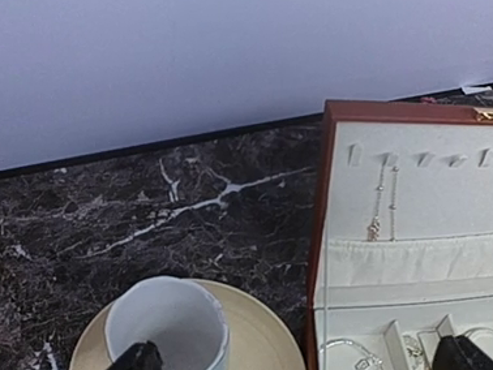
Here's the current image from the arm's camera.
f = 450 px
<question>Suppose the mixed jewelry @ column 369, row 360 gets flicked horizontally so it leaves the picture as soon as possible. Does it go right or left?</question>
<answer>right</answer>
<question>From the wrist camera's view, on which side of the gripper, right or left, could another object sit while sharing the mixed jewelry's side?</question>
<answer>right</answer>
